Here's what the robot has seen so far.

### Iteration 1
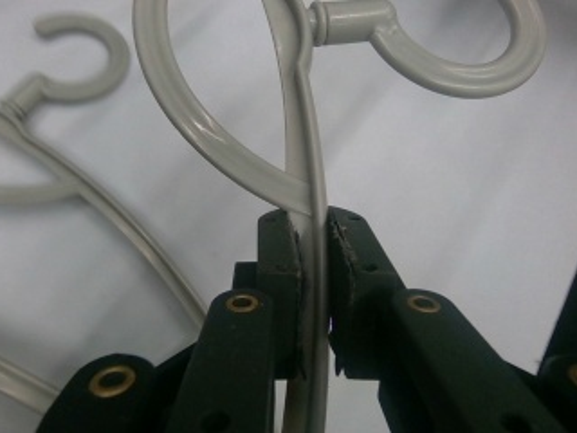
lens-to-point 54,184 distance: 21.3 centimeters
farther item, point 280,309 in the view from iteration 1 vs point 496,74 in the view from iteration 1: point 496,74 in the view from iteration 1

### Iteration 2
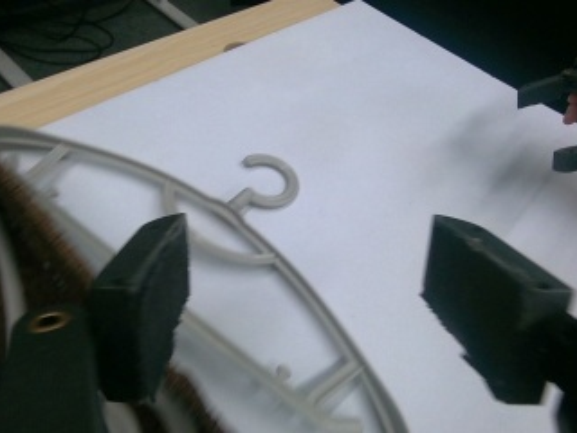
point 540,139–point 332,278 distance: 36.0 centimeters

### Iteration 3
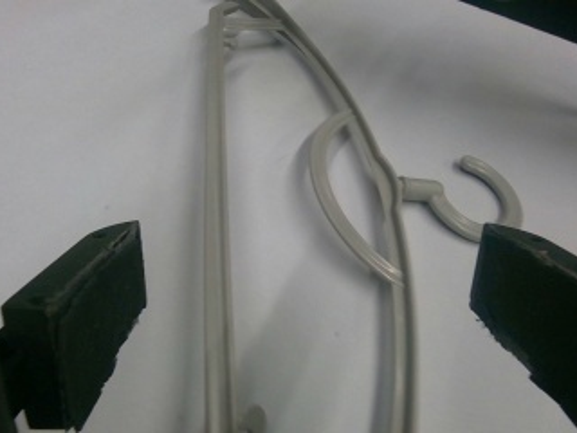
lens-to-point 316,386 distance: 16.3 centimeters

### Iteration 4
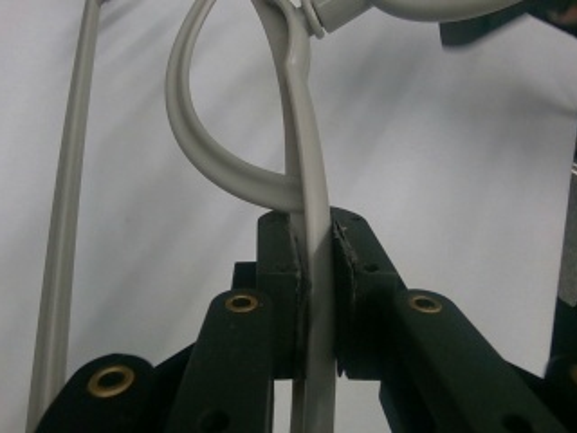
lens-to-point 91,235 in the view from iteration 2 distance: 31.9 centimeters
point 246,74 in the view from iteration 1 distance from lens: 25.7 centimeters
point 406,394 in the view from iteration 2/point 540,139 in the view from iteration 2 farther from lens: point 540,139 in the view from iteration 2
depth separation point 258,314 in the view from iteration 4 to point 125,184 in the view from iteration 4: 16.5 centimeters
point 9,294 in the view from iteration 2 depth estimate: 22.7 centimeters
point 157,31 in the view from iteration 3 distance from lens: 29.6 centimeters
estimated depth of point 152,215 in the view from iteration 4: 22.8 centimeters
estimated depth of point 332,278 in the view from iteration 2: 33.6 centimeters
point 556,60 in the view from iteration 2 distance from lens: 62.2 centimeters
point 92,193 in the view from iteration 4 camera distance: 22.6 centimeters
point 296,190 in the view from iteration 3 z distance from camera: 22.5 centimeters
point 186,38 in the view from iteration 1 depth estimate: 26.2 centimeters
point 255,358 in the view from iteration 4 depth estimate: 5.8 centimeters
